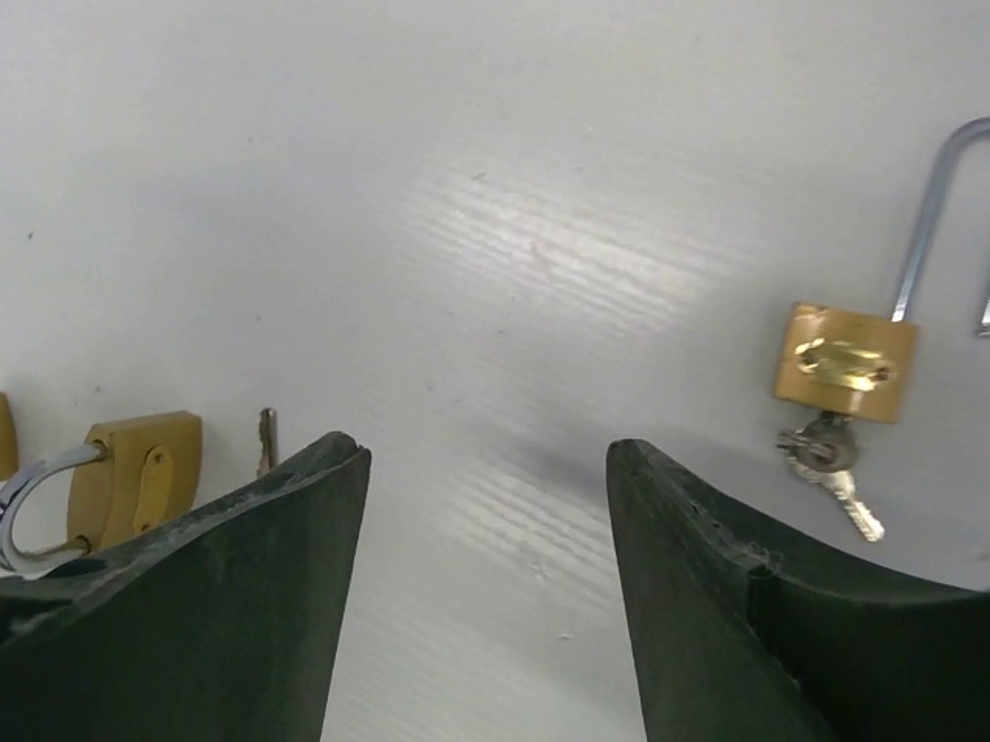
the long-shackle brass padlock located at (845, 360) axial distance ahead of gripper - 28 mm.
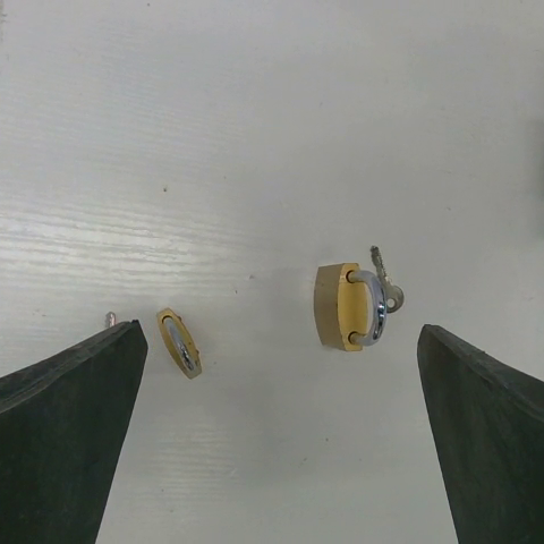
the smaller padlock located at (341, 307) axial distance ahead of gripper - 72 mm.
